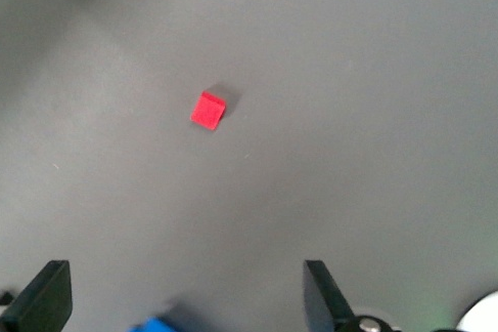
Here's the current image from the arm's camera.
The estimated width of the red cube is 4 cm.
